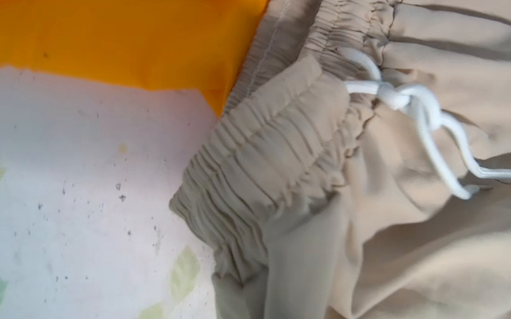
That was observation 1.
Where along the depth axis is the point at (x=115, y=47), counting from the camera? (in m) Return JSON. {"estimate_m": 0.160}
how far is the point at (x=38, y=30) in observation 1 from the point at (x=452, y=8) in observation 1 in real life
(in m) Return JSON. {"estimate_m": 0.222}
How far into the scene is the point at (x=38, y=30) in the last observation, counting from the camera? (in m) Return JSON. {"estimate_m": 0.154}
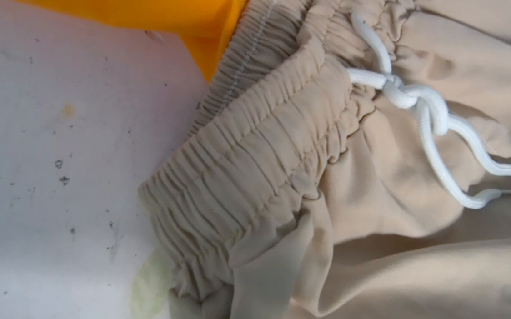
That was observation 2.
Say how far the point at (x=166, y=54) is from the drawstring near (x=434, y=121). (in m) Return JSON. {"estimate_m": 0.120}
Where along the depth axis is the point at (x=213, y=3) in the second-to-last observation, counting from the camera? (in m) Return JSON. {"estimate_m": 0.169}
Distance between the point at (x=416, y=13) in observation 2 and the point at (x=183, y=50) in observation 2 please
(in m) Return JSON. {"estimate_m": 0.109}
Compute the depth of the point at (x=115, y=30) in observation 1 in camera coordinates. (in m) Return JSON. {"estimate_m": 0.160}
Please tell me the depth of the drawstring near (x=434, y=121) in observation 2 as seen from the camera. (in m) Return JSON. {"estimate_m": 0.129}
